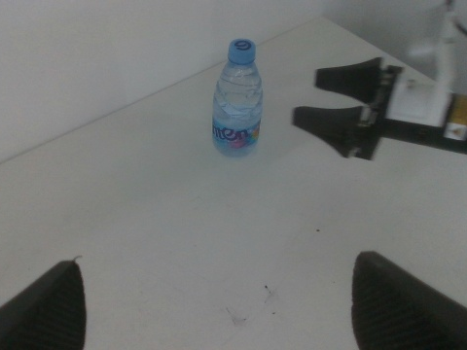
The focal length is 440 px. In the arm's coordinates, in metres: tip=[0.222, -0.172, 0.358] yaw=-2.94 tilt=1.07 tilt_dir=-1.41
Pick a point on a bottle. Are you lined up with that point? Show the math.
Bottle: pixel (237, 97)
Where the gripper would land if lowered straight down: below the picture
Gap right in the picture ≈ 0.054 m
Gap up in the picture ≈ 0.368 m
Picture right, in the arm's axes = (cos(yaw), sin(yaw)) = (cos(-2.94), sin(-2.94)) = (-0.980, -0.200)
Picture up, in the arm's axes = (-sin(yaw), cos(yaw)) = (0.200, -0.980)
Move = gap right * picture right + gap up * picture up = 0.054 * (-0.980, -0.200) + 0.368 * (0.200, -0.980) = (0.021, -0.371) m
New position = tip + move = (0.222, -0.172) + (0.021, -0.371) = (0.243, -0.543) m
Distance to move = sqrt(0.021^2 + (-0.371)^2) = 0.372 m
Lined up (within 0.02 m)? 0.372 >= 0.02, so no
